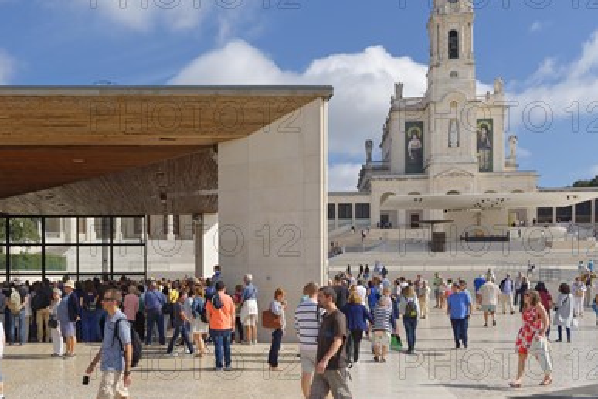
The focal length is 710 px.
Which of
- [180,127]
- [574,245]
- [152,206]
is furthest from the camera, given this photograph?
[574,245]

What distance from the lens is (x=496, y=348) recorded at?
15442mm

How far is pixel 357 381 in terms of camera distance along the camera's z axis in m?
11.2

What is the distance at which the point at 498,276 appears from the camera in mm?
41721

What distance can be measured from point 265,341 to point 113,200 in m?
16.4

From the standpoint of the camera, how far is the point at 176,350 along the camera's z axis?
14.2 metres

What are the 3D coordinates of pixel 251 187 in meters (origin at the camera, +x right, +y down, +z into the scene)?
(-1.07, -0.26, 15.67)

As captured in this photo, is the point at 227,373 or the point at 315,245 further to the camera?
the point at 315,245

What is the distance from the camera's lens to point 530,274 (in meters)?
38.9

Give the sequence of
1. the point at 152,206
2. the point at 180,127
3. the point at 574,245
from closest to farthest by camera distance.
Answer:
the point at 180,127, the point at 152,206, the point at 574,245

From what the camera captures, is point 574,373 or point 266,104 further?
point 266,104

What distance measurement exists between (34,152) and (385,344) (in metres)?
9.47

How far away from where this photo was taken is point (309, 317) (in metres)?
8.91

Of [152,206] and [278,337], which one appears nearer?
[278,337]

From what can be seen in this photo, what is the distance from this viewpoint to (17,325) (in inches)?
593

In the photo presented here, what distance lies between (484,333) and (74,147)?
11.0 meters

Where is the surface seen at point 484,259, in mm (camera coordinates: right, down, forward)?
(13933, 4446, 55232)

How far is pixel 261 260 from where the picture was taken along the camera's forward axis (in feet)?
50.7

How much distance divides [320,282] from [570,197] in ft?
170

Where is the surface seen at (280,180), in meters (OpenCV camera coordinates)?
(-0.41, -0.42, 15.31)

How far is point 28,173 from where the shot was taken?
2095 centimetres

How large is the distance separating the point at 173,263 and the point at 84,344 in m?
40.8

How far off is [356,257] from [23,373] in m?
45.7
